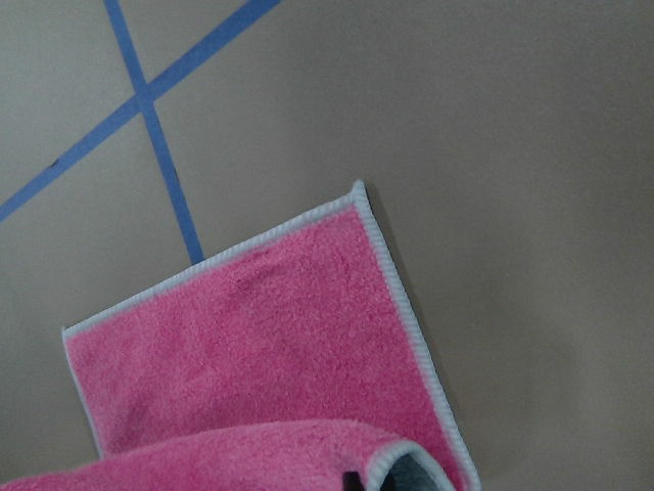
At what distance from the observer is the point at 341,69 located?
0.195 meters

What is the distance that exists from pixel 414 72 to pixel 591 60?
6.0 centimetres

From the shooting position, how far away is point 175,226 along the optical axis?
25.3 cm

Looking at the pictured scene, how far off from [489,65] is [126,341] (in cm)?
24.3

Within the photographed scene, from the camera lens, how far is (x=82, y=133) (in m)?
0.283

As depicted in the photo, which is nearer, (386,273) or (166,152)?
(386,273)

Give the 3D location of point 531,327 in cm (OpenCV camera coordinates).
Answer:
(7.4, 3.0, 17.0)

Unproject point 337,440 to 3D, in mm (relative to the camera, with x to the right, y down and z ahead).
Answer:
(4, 70, 167)

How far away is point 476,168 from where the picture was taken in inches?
6.81

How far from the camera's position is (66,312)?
0.312 metres

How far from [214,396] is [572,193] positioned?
0.636 ft

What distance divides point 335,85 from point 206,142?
0.248ft

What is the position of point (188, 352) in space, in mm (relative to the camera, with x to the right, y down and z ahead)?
(-75, 59, 255)

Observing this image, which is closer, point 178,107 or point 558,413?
point 558,413

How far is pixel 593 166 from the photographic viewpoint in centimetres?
15.5

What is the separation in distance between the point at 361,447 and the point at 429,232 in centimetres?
8.2

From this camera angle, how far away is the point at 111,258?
282 mm

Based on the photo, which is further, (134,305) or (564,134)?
(134,305)

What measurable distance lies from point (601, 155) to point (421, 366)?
0.330 ft

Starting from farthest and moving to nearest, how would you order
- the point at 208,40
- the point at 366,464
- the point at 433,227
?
the point at 208,40, the point at 433,227, the point at 366,464

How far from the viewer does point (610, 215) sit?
15.4cm

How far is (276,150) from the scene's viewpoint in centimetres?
21.5

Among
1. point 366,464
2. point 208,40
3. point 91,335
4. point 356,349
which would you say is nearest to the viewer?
point 366,464
